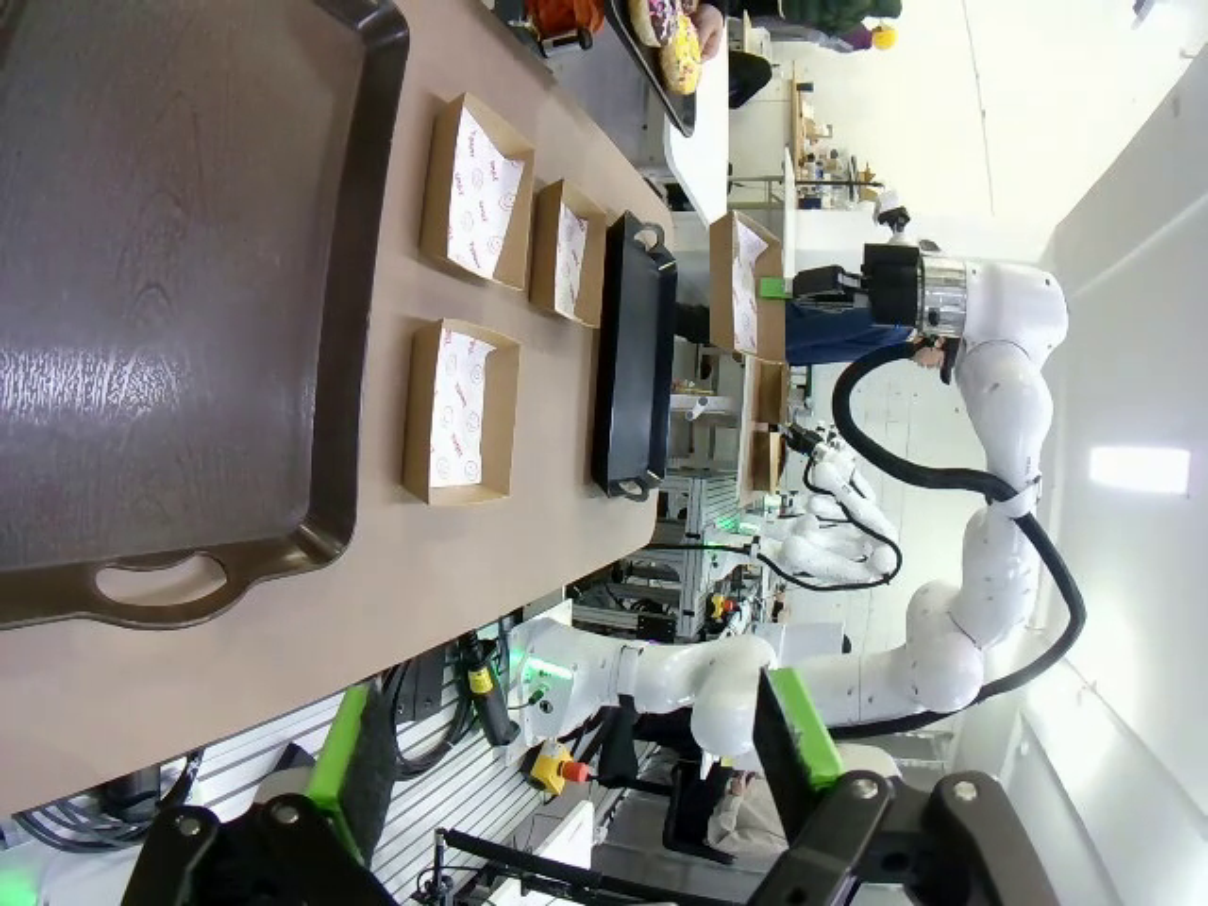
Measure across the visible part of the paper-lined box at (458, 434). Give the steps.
Real span ≈ 15.7 cm
Edge pixels: (453, 504), (468, 324)
Apparent span = sqrt((468 - 453)^2 + (504 - 324)^2) = 181 px
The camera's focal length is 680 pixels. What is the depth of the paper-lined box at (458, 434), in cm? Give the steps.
Distance from the camera = focal length * real span / apparent span = 680 * 15.7 / 181 = 59.0 cm
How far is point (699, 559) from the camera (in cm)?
259.5
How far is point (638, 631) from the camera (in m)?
2.745
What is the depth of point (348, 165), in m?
0.413
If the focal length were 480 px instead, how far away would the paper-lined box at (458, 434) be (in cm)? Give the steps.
Distance from the camera = focal length * real span / apparent span = 480 * 15.7 / 181 = 41.6 cm
